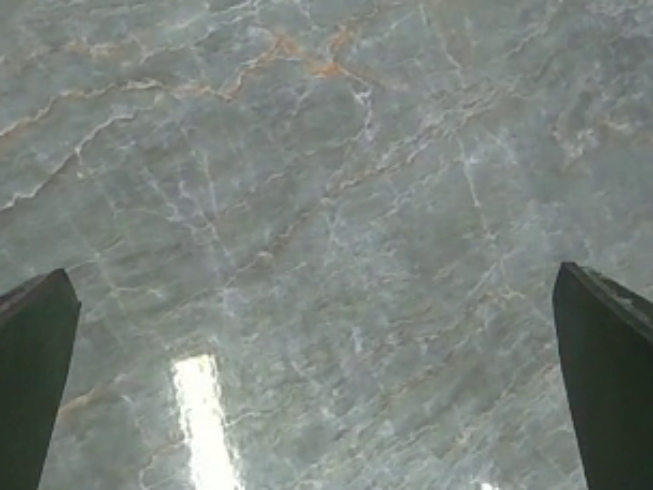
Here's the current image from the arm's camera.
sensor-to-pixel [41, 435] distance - 13.4 cm.
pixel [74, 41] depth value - 32.0 cm.
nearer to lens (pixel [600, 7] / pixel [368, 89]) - Pixel [368, 89].
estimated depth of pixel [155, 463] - 31.6 cm.
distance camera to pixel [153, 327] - 32.2 cm.
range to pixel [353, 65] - 37.5 cm.
